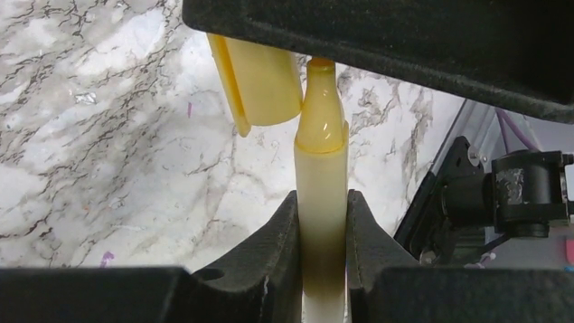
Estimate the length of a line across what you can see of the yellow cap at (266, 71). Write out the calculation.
True size: about 1.9 cm
Edge pixels: (223, 85), (296, 63)
Size in pixels = sqrt((296 - 223)^2 + (85 - 63)^2) = 76 px
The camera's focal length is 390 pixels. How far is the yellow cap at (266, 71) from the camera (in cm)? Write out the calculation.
Depth = focal length * true size / size in pixels = 390 * 1.9 / 76 = 9.8 cm
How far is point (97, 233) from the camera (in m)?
0.237
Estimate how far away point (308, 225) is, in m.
0.112
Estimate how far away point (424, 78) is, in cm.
7.7
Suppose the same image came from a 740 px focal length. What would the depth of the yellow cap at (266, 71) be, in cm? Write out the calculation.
Depth = focal length * true size / size in pixels = 740 * 1.9 / 76 = 18.5 cm
